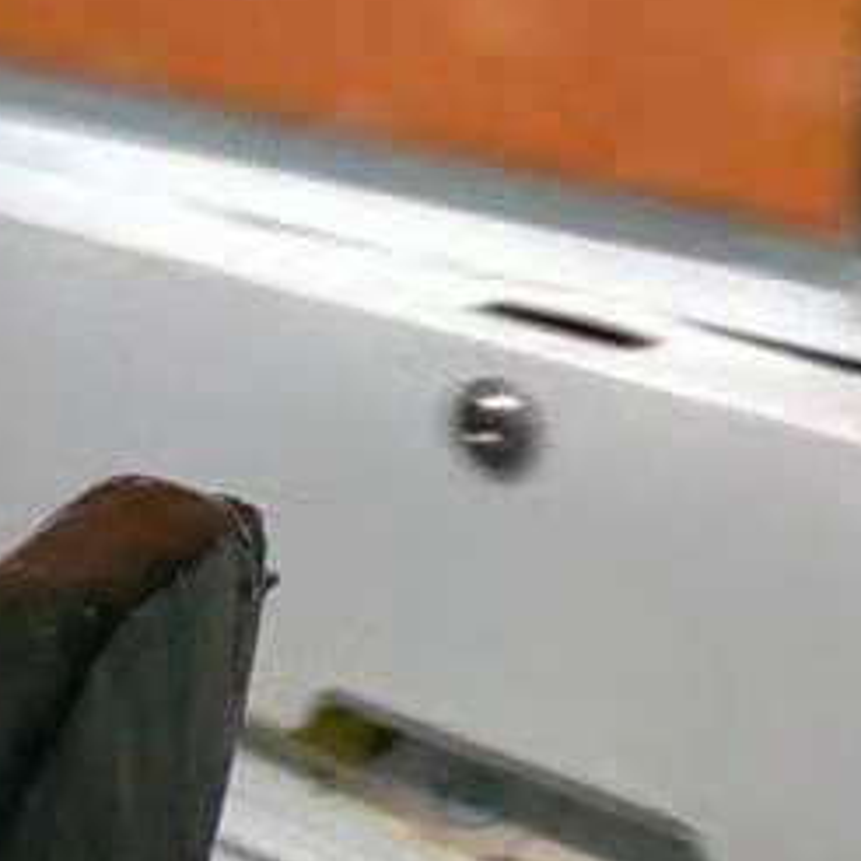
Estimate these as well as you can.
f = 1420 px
> Tell me the width of the small round lock in the real world.
2.2 centimeters
> What distance separates the small round lock from the camera?
31.2 centimeters
